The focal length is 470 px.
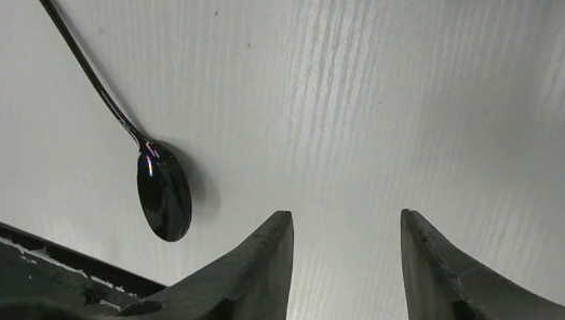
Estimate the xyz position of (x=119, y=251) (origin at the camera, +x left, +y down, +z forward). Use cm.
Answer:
(10.2, 5.9, 31.5)

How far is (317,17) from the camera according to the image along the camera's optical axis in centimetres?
20.1

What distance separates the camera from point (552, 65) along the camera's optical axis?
0.165 metres

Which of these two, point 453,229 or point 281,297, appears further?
point 453,229

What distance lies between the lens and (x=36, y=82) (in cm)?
29.2

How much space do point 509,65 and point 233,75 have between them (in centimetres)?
12.5

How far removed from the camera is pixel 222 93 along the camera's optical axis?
0.779 ft

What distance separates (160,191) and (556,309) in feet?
0.711

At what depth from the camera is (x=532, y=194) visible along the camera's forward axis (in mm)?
185

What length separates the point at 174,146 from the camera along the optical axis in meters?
0.263

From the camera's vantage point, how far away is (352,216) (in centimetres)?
22.9

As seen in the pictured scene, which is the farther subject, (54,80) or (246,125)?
(54,80)

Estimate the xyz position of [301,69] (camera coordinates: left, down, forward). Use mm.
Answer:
(-10, -41, 213)

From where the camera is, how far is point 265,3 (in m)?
0.210

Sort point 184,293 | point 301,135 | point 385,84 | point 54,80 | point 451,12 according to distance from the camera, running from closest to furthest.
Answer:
point 184,293
point 451,12
point 385,84
point 301,135
point 54,80

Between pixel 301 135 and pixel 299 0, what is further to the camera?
pixel 301 135

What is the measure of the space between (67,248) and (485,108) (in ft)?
0.938

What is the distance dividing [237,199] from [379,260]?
0.083m

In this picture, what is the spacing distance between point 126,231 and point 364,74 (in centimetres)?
18.7

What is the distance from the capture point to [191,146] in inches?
10.15

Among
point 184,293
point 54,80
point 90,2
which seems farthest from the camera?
point 54,80

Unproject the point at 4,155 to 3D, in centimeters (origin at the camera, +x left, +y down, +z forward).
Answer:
(17.7, -0.3, 32.9)

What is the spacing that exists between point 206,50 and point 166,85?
33mm
